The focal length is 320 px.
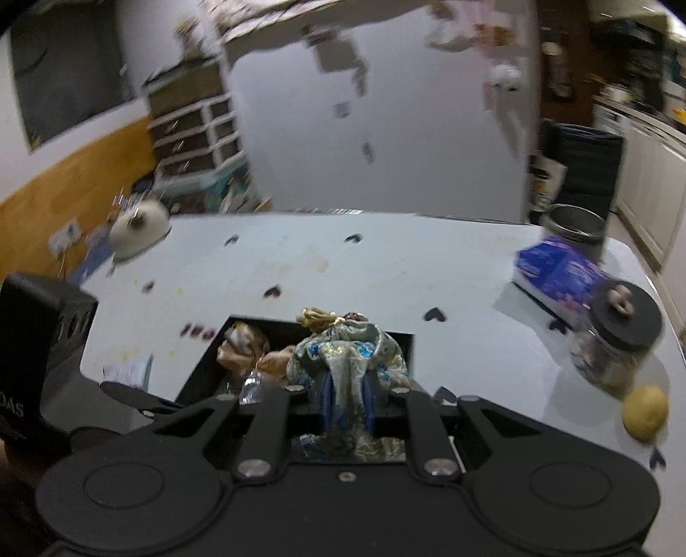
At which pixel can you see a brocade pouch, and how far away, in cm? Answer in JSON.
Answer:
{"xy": [350, 360], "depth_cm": 12.5}

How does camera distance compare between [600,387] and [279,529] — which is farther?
[600,387]

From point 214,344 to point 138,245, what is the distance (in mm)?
551

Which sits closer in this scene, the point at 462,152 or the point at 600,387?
the point at 600,387

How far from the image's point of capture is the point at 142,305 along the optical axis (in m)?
0.51

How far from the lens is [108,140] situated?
41.48 inches

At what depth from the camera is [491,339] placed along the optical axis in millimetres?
347

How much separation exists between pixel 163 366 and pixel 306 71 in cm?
112.2

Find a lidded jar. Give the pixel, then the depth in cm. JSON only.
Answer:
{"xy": [618, 343], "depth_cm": 22.5}

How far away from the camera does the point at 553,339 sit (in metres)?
0.33

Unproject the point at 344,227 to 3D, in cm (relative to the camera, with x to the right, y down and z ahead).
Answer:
(-1.0, -13.2, 59.5)

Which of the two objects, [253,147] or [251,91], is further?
[253,147]

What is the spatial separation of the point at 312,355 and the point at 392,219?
50.7 cm

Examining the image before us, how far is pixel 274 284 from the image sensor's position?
490 millimetres

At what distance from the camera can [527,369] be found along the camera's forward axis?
1.004ft

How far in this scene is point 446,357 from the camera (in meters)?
0.34

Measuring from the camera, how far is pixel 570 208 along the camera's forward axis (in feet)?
1.42

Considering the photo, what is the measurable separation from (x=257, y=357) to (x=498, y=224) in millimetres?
470

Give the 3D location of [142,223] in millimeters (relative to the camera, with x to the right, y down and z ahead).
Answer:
(-513, -184, 655)
